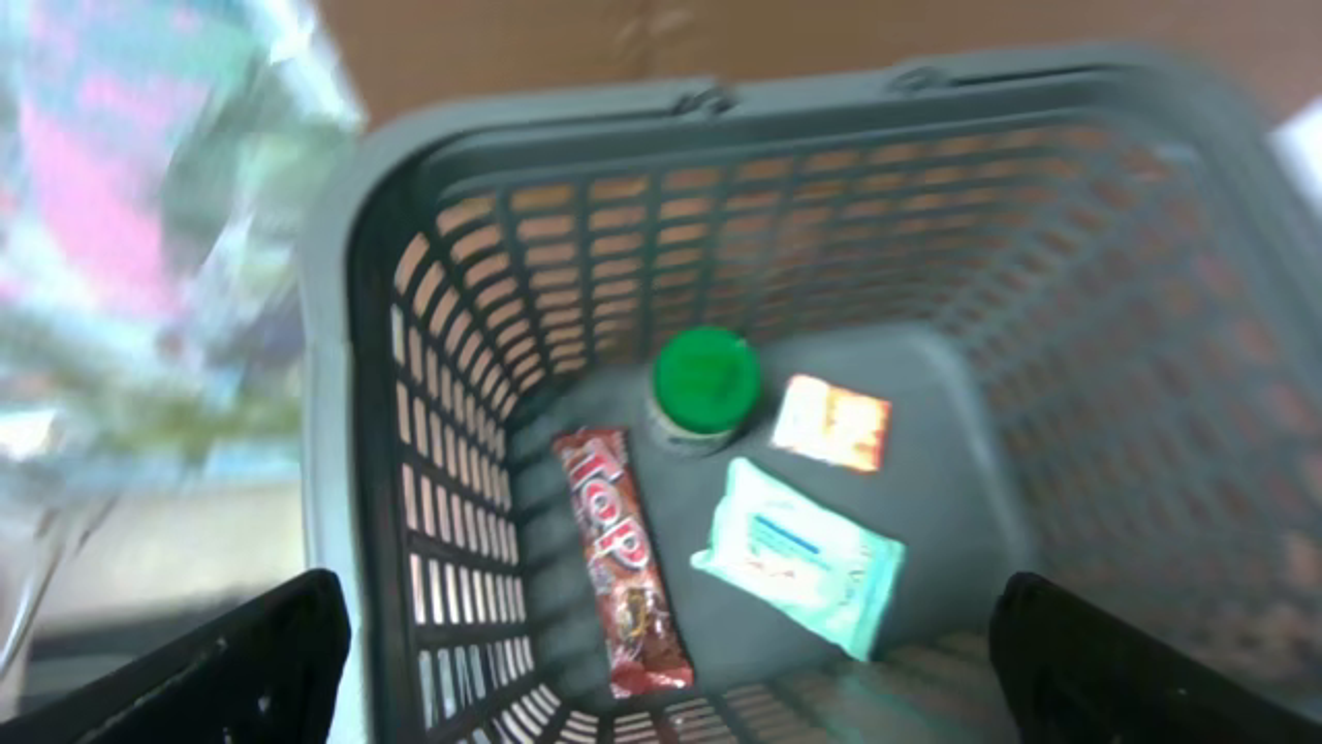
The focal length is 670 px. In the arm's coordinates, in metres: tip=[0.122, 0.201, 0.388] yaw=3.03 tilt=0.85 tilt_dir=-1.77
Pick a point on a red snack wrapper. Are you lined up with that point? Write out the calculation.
Red snack wrapper: at (649, 662)
Where the gripper would land if lowered vertically: (601, 637)
Gap right in the image ≈ 0.031 m
Gap up in the image ≈ -0.015 m
Image right, in the arm's axes = (cos(yaw), sin(yaw)) = (cos(3.03), sin(3.03)) = (-0.994, 0.111)
Image up, in the arm's axes = (-sin(yaw), cos(yaw)) = (-0.111, -0.994)
Move = gap right * image right + gap up * image up = 0.031 * (-0.994, 0.111) + (-0.015) * (-0.111, -0.994) = (-0.029, 0.018) m
Target = tip + move = (0.122, 0.201) + (-0.029, 0.018) = (0.093, 0.219) m
Distance to move = sqrt((-0.029)^2 + 0.018^2) = 0.034 m
Lined up (within 0.02 m)? 0.034 >= 0.02, so no
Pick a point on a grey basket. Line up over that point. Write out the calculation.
Grey basket: at (994, 234)
Where the gripper would land if lowered vertically: (601, 637)
Gap right in the image ≈ 0.237 m
Gap up in the image ≈ 0.240 m
Image right, in the arm's axes = (cos(yaw), sin(yaw)) = (cos(3.03), sin(3.03)) = (-0.994, 0.111)
Image up, in the arm's axes = (-sin(yaw), cos(yaw)) = (-0.111, -0.994)
Move = gap right * image right + gap up * image up = 0.237 * (-0.994, 0.111) + 0.240 * (-0.111, -0.994) = (-0.262, -0.212) m
Target = tip + move = (0.122, 0.201) + (-0.262, -0.212) = (-0.140, -0.011) m
Distance to move = sqrt((-0.262)^2 + (-0.212)^2) = 0.337 m
Lined up before moving (within 0.02 m)? 0.337 >= 0.02, so no
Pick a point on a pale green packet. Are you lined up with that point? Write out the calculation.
Pale green packet: at (792, 550)
Where the gripper would land if lowered vertically: (601, 637)
Gap right in the image ≈ 0.124 m
Gap up in the image ≈ 0.054 m
Image right, in the arm's axes = (cos(yaw), sin(yaw)) = (cos(3.03), sin(3.03)) = (-0.994, 0.111)
Image up, in the arm's axes = (-sin(yaw), cos(yaw)) = (-0.111, -0.994)
Move = gap right * image right + gap up * image up = 0.124 * (-0.994, 0.111) + 0.054 * (-0.111, -0.994) = (-0.129, -0.040) m
Target = tip + move = (0.122, 0.201) + (-0.129, -0.040) = (-0.007, 0.161) m
Distance to move = sqrt((-0.129)^2 + (-0.040)^2) = 0.135 m
Lined up (within 0.02 m)? 0.135 >= 0.02, so no
